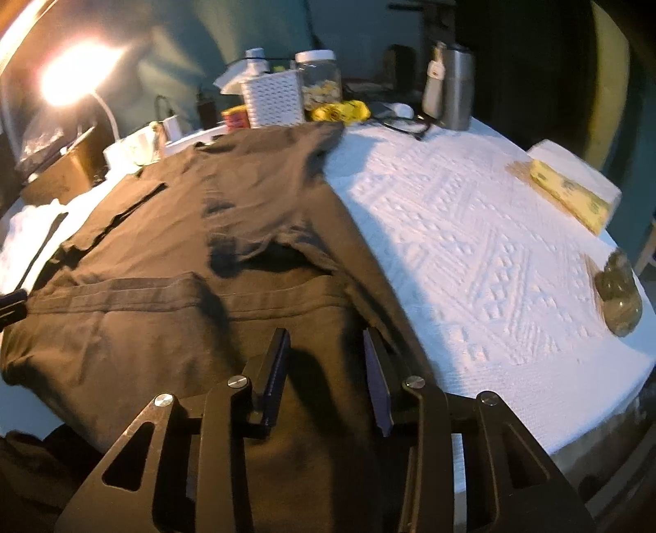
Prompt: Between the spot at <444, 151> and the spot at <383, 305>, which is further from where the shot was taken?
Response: The spot at <444, 151>.

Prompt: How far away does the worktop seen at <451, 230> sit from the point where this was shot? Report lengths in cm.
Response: Approximately 18.2 centimeters.

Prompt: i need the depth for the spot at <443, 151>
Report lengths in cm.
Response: Approximately 29.1 centimeters.

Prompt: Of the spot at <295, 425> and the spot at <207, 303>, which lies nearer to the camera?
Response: The spot at <295, 425>.

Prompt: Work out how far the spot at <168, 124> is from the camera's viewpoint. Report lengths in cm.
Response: Approximately 40.4 centimeters.

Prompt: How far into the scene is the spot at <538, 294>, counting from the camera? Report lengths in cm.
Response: Approximately 13.0 centimeters.

